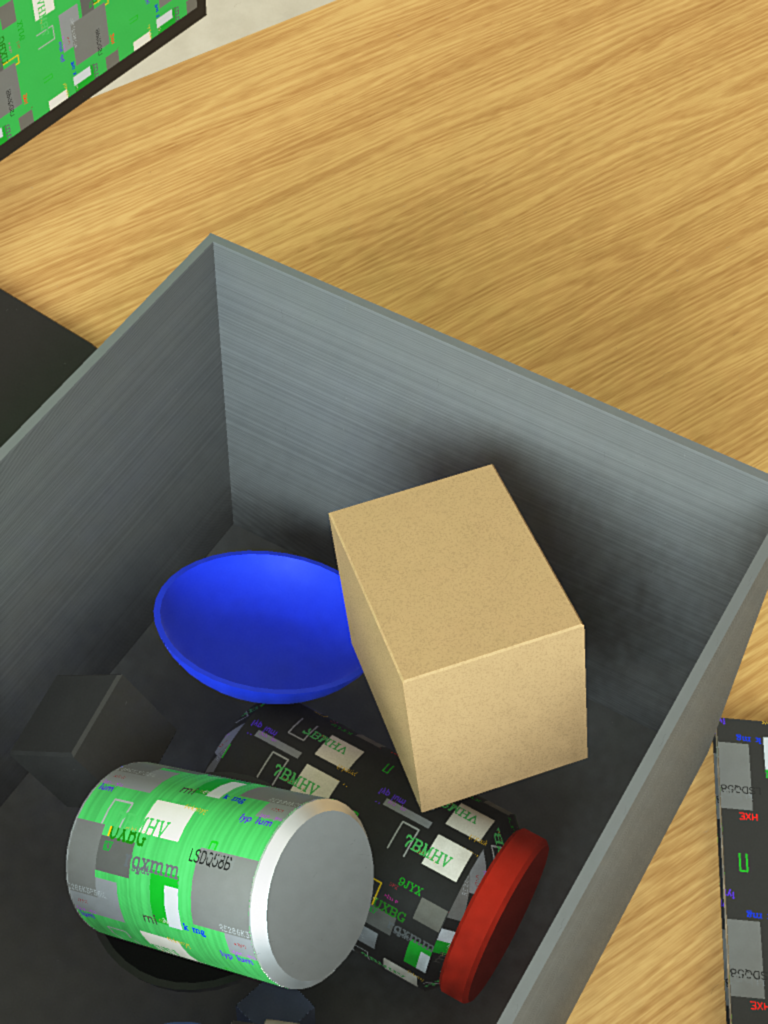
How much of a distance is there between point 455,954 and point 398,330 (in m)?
0.279

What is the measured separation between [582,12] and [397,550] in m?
0.718

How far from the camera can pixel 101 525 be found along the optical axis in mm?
790

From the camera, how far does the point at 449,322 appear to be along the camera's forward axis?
1049mm

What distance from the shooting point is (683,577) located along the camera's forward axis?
2.490 feet

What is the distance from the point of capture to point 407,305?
105.8 cm

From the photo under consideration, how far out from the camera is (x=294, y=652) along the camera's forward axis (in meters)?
0.800

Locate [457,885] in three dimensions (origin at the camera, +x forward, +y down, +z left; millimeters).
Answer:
(708, 163, -32)

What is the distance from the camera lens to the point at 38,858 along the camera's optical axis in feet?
2.641

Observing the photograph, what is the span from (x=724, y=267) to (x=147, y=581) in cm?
46.4

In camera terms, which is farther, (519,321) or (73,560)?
(519,321)

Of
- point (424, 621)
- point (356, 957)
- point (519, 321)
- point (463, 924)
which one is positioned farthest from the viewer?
point (519, 321)

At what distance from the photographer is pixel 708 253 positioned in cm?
109.7

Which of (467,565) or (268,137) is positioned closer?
(467,565)

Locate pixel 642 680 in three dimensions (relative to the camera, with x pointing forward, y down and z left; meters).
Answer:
(0.834, 0.086, -0.133)

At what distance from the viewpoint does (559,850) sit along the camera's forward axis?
0.816 meters

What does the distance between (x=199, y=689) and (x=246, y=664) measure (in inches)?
3.56
